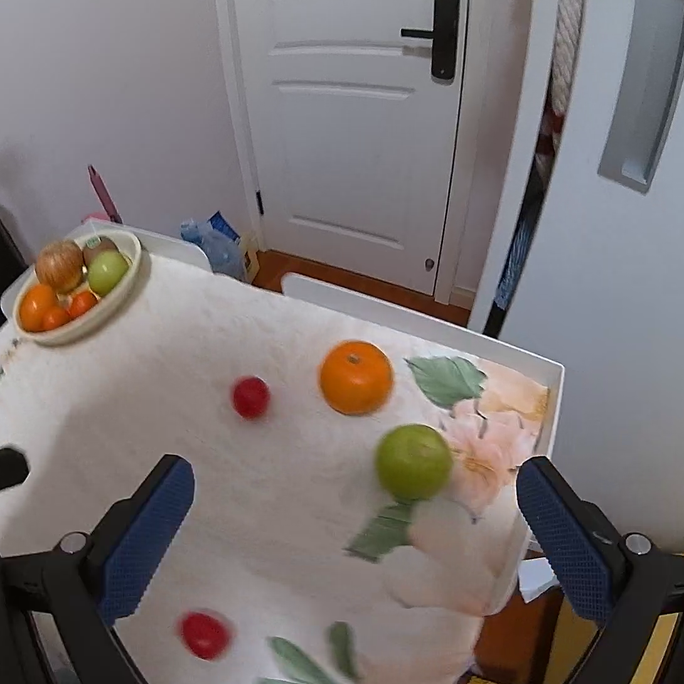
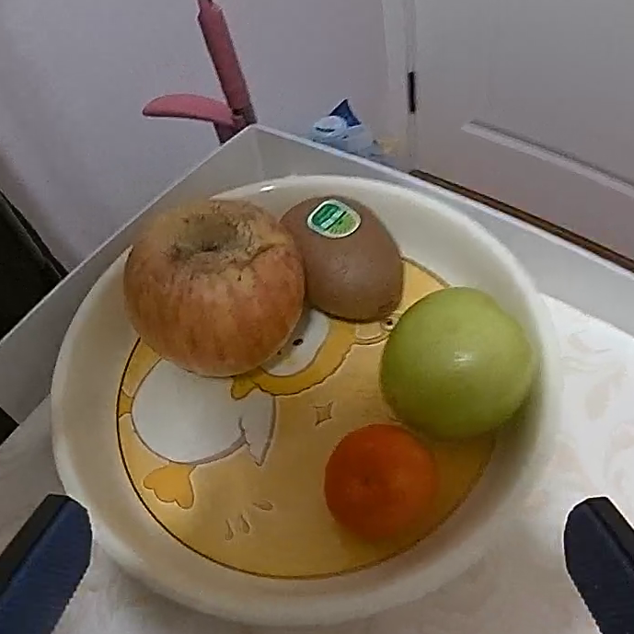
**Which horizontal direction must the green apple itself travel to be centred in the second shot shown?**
left

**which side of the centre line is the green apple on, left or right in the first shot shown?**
left

